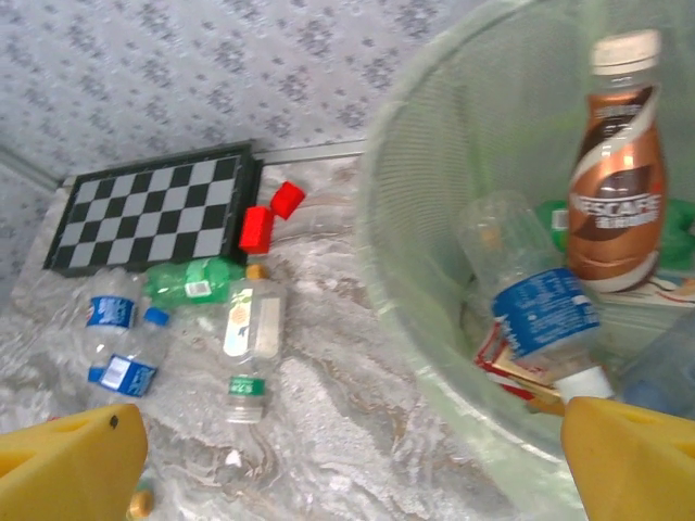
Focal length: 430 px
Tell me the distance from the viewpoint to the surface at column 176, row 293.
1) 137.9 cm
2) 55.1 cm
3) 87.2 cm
2
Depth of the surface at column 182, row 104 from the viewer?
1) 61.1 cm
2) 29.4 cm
1
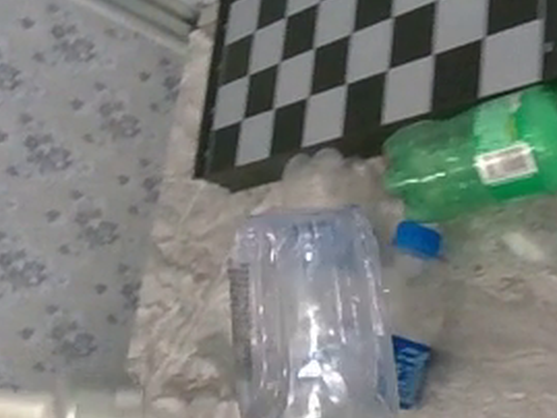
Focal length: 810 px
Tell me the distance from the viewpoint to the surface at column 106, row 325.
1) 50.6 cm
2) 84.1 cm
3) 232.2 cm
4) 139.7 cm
2
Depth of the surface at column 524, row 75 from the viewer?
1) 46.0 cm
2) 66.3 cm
1
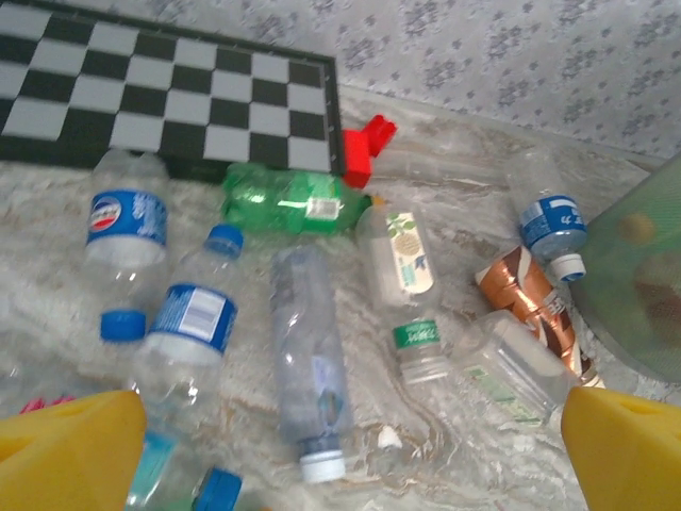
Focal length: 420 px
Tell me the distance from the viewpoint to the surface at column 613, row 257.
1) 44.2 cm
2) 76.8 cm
1
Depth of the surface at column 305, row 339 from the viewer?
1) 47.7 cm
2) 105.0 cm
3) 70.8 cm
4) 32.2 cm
4
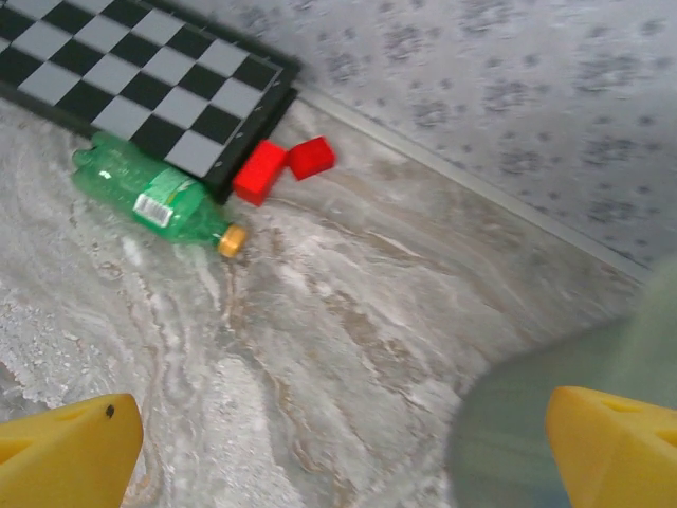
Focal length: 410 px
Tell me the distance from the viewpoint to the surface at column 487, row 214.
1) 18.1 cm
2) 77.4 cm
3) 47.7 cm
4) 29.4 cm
3
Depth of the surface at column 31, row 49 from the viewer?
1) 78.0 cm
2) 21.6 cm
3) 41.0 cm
3
